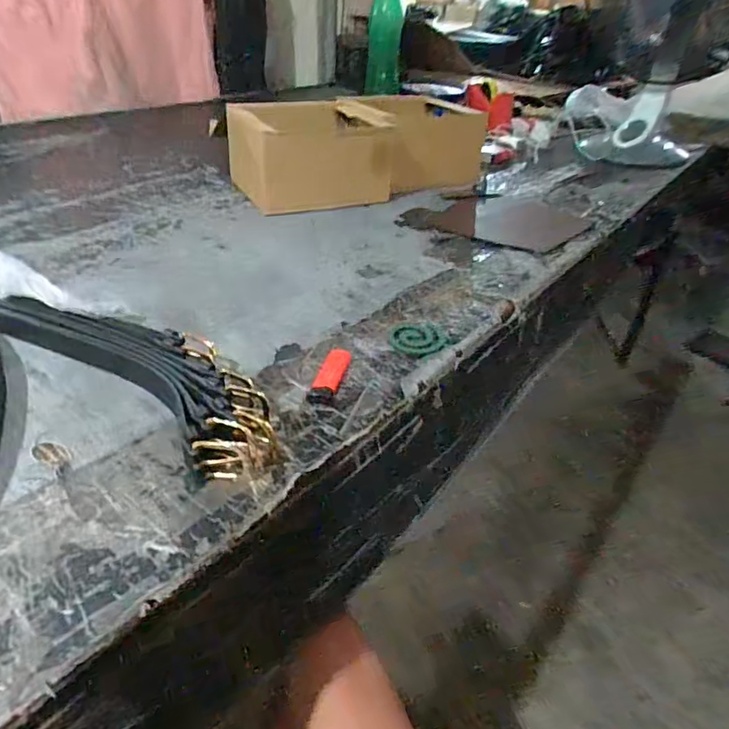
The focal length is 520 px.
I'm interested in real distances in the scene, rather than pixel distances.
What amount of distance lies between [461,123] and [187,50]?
913 millimetres

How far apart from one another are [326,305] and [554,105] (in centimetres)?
123.0

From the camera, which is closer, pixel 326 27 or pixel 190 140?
pixel 190 140

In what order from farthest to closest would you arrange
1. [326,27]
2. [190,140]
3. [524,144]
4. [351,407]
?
1. [326,27]
2. [524,144]
3. [190,140]
4. [351,407]

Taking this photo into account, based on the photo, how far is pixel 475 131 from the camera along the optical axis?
103.0cm

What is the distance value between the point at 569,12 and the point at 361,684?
2117mm

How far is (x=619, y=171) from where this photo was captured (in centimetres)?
114.3

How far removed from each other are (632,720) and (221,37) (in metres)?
1.956

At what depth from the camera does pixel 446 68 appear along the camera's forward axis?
87.01 inches

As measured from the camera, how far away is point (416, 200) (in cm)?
93.5

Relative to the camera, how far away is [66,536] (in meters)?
0.371

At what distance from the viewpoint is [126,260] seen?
70.6 centimetres

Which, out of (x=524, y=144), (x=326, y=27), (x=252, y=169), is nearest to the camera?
(x=252, y=169)

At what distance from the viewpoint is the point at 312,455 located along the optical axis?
0.446 meters

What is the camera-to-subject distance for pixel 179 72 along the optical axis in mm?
1465

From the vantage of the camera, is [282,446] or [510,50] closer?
[282,446]

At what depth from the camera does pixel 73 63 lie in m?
1.306

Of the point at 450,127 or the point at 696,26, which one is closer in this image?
the point at 450,127

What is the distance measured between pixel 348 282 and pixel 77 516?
1.404 feet

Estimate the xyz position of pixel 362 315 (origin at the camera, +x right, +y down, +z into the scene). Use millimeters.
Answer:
(-2, -60, 635)

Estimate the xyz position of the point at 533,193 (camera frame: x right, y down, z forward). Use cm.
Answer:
(33.2, -33.5, 102.7)

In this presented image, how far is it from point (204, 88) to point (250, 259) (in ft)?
3.498

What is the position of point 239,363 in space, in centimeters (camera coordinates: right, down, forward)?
(-13.0, -0.1, 54.5)
